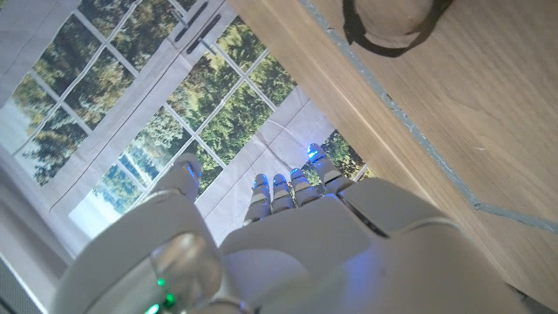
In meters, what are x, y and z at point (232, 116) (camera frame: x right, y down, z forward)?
(-0.112, -0.110, 0.520)

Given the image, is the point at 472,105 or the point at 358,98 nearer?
the point at 472,105

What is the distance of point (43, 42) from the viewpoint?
0.52 m

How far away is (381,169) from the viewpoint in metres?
0.46

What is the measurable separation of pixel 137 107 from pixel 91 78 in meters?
0.14

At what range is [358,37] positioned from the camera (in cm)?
22.1

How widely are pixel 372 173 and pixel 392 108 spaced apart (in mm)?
298

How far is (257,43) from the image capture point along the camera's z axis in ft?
1.67

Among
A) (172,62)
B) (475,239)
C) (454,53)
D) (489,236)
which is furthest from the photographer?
(172,62)

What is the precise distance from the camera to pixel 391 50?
19.8 centimetres

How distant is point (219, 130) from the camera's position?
1.706ft

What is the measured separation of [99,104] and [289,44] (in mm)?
525

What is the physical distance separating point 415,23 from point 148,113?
0.58 meters

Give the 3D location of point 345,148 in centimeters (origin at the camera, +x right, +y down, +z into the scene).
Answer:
(18.9, -3.2, 52.0)

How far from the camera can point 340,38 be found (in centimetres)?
24.8

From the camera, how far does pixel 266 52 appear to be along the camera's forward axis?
20.09 inches

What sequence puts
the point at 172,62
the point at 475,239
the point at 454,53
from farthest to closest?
the point at 172,62 > the point at 475,239 > the point at 454,53

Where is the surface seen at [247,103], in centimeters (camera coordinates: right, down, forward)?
(-7.3, -14.1, 51.6)

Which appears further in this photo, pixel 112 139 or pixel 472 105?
pixel 112 139

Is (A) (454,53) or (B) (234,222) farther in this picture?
(B) (234,222)

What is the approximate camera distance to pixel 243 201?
52.0 centimetres

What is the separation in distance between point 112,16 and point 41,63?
0.745ft

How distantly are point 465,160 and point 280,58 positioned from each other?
0.40m
